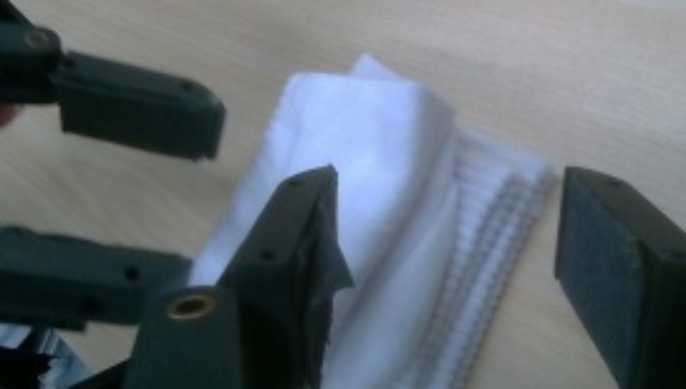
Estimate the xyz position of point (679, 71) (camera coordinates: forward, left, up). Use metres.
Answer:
(0.129, -0.085, 0.031)

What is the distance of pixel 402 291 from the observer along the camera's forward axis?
0.130 meters

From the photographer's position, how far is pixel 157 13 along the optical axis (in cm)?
24.9

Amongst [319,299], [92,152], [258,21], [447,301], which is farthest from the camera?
[92,152]

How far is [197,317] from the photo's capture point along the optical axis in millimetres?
66

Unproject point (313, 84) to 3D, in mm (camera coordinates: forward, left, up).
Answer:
(141, 7, 28)

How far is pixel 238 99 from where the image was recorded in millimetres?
214

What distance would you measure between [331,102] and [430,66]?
5.1cm

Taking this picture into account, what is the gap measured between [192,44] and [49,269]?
5.38 inches

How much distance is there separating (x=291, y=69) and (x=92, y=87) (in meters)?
0.078

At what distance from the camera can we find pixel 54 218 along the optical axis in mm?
265

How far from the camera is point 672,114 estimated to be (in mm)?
129

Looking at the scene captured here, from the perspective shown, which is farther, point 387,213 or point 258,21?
point 258,21

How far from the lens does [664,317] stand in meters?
0.068

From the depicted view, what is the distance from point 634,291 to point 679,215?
69 millimetres

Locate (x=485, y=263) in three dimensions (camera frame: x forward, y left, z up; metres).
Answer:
(0.142, -0.038, -0.018)

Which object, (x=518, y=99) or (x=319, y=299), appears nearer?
(x=319, y=299)

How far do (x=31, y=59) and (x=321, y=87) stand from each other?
0.222ft

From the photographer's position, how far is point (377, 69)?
15.1 centimetres

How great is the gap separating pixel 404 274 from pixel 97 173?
0.577 ft

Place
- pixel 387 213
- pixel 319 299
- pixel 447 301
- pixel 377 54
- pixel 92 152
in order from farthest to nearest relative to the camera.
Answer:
pixel 92 152 → pixel 377 54 → pixel 447 301 → pixel 387 213 → pixel 319 299

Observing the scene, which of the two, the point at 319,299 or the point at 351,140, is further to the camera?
the point at 351,140

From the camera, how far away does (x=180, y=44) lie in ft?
0.779
